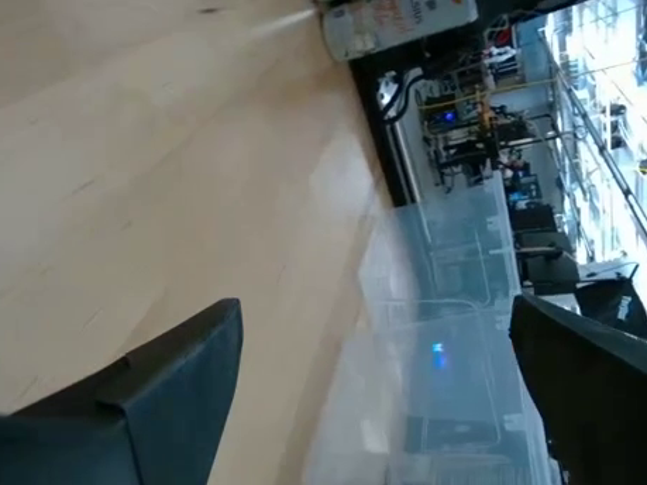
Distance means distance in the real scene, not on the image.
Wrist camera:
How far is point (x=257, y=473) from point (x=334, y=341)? 14.0 cm
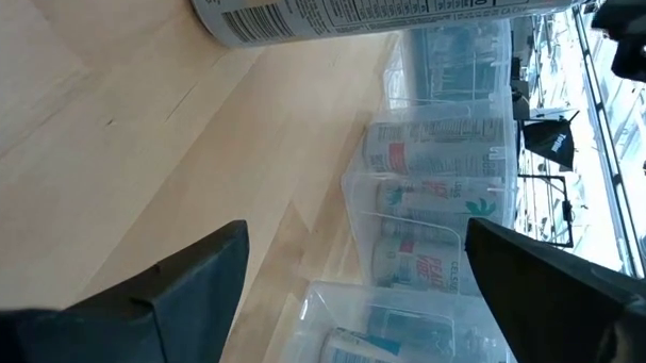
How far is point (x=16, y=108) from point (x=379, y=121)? 32.9 cm
